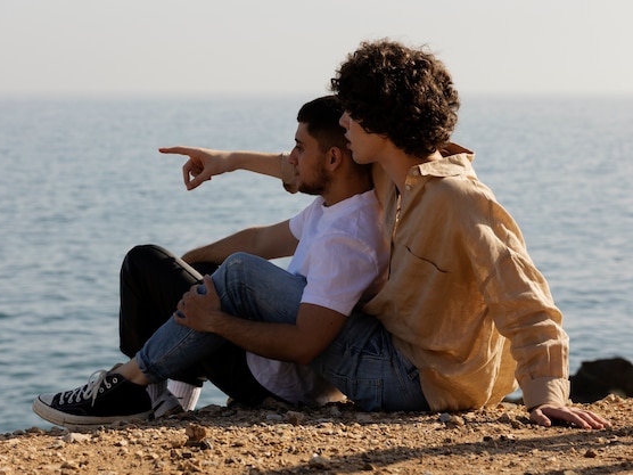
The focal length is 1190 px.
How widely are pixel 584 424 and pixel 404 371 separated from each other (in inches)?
28.7

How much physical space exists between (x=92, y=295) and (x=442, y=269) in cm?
2265

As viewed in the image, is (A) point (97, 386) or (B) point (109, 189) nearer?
(A) point (97, 386)

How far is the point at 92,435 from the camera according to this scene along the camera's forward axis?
471 centimetres

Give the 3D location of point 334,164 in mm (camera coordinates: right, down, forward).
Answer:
(73, -300, 4884)

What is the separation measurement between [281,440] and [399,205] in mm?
1048

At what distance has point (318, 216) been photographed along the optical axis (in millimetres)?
5094

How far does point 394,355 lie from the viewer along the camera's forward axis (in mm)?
4761

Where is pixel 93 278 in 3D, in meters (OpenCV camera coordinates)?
(-5.36, 0.99, 28.55)

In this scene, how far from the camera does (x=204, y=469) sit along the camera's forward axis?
13.6 ft

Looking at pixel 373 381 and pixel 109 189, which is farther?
pixel 109 189

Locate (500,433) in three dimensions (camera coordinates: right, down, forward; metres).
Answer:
(0.70, 0.75, 4.52)

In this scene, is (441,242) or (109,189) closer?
(441,242)

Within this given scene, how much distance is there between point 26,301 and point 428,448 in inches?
860

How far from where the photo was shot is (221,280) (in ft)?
16.0

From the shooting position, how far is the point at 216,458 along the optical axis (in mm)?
4255

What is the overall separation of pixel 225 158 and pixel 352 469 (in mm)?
2010

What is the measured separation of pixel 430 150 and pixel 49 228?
34171 mm

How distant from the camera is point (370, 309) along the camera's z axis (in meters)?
4.79

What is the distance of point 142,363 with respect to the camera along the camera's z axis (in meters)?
4.95

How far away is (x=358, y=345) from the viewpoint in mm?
4771
